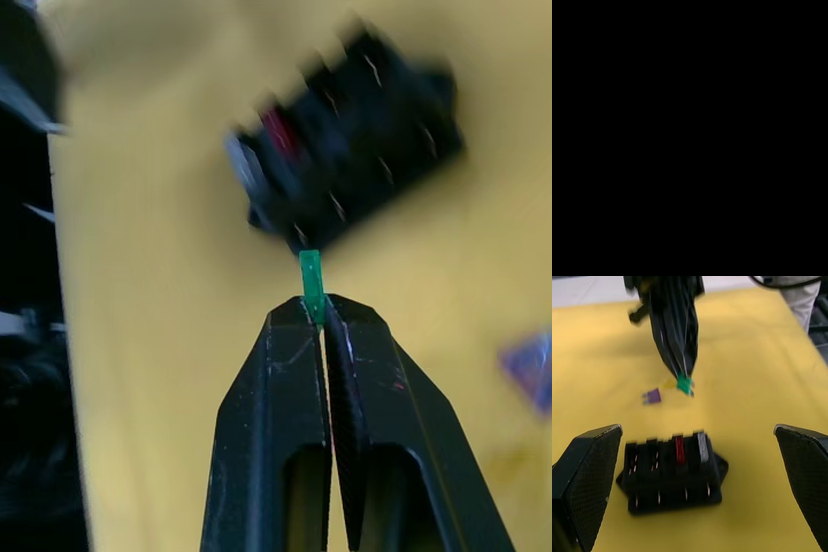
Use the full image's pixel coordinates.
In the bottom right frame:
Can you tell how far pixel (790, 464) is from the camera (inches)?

3.7 inches

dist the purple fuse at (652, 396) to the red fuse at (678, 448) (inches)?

3.8 inches

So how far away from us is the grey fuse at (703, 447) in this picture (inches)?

5.8 inches

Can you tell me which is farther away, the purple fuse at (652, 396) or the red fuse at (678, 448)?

the purple fuse

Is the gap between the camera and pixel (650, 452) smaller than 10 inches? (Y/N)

Y

